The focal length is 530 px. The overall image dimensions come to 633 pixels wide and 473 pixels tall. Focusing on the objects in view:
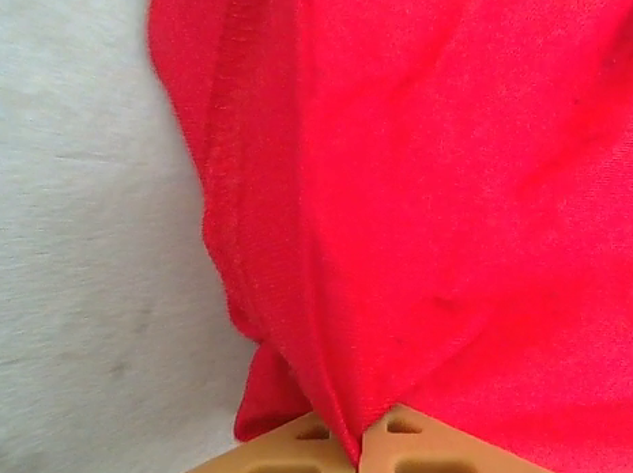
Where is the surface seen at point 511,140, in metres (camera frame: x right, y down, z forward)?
(0.045, -0.022, 0.119)

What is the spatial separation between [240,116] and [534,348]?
0.266 ft

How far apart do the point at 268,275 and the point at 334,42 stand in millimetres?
49

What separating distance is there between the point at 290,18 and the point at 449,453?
0.081 meters

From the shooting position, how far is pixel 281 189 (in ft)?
0.321

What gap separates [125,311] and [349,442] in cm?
5.0

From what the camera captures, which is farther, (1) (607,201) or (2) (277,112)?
(1) (607,201)

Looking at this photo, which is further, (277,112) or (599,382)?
(599,382)

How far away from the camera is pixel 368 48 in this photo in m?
0.109

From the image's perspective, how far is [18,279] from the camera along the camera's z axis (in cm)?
9.5

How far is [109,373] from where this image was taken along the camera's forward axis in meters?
0.100

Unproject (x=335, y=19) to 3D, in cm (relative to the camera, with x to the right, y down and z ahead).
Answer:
(0.4, -4.4, 10.7)

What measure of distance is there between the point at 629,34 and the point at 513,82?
40 millimetres

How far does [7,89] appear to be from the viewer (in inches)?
3.72

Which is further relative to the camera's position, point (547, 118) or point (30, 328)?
point (547, 118)

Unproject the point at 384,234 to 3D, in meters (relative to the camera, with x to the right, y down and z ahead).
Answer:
(0.014, 0.000, 0.109)

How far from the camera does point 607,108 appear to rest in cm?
12.6

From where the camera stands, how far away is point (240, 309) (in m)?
0.105

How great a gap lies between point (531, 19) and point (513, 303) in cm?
6.7

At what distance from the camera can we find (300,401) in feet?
0.314

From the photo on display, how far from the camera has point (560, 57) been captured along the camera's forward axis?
0.405 feet
